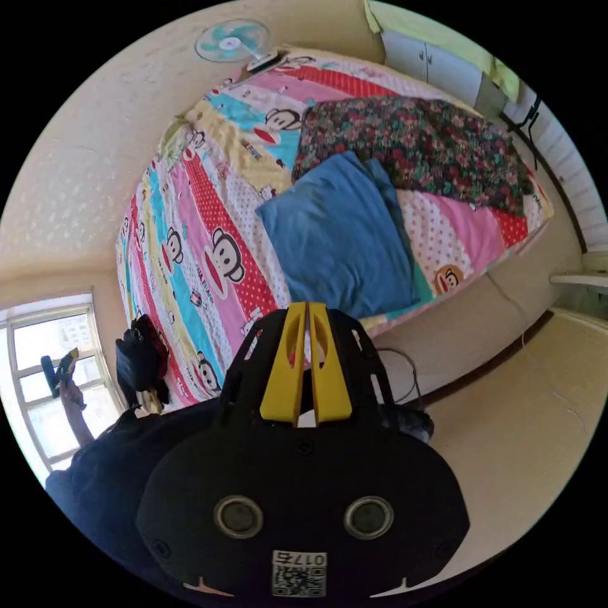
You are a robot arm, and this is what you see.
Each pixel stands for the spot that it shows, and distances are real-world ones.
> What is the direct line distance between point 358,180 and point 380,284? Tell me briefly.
Around 21.2 centimetres, point to point.
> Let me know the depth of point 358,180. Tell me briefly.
28.6 centimetres, roughly.
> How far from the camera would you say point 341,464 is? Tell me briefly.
3.9 centimetres.
